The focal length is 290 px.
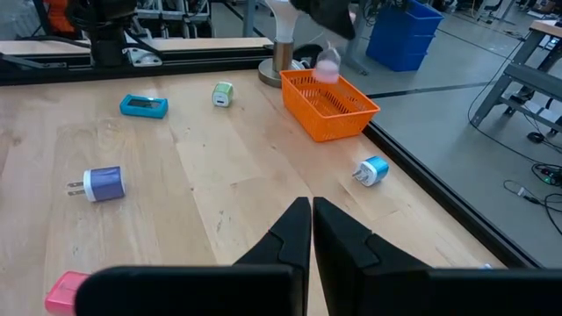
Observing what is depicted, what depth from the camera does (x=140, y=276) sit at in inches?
1.35

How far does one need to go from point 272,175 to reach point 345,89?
22.8cm

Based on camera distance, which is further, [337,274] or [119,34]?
[119,34]

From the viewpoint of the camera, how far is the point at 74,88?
463 mm

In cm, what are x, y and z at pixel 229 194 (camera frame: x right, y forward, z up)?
(-6.4, 34.4, -4.4)

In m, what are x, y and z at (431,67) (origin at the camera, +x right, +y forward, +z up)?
(1.756, 3.301, 1.074)

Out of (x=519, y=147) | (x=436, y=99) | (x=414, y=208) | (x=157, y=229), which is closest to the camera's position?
(x=157, y=229)

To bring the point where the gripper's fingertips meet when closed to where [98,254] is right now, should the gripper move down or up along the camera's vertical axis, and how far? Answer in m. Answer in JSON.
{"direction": "down", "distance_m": 0.072}

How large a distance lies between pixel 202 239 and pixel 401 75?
123.48 inches

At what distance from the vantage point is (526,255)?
0.317 meters

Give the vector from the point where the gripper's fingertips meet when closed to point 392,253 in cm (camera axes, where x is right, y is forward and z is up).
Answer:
(1.4, -4.6, -0.3)

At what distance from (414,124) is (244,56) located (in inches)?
78.67

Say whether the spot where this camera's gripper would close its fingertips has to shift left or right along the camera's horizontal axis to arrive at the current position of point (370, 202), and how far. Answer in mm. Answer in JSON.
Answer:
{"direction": "right", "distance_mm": 105}

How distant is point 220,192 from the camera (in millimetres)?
345

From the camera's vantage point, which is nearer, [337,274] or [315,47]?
[337,274]

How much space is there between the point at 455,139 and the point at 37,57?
245.7 cm

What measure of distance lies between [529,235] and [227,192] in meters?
1.871

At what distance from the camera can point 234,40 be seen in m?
0.701

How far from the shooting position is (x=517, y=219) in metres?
1.603

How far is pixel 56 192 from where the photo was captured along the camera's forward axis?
0.307 meters

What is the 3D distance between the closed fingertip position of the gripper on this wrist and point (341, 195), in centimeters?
27.3

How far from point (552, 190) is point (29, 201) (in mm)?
2592

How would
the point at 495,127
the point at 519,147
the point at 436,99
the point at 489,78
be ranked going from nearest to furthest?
the point at 519,147
the point at 495,127
the point at 436,99
the point at 489,78

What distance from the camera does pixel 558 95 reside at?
1.908 m

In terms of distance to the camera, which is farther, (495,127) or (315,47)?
(495,127)

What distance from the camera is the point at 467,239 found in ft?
1.139

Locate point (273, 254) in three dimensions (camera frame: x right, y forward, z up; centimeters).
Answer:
(-0.2, 6.2, -2.1)
